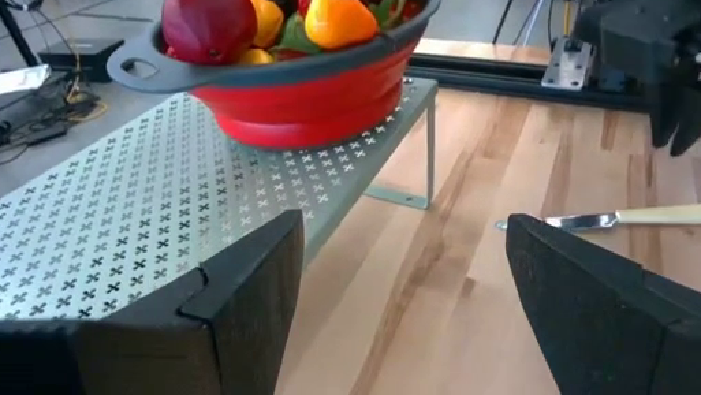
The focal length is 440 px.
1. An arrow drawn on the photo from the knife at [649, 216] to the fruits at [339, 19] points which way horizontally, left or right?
left
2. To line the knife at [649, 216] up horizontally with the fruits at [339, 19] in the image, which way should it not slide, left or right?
right
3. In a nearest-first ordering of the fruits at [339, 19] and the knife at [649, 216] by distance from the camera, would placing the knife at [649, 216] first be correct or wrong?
wrong
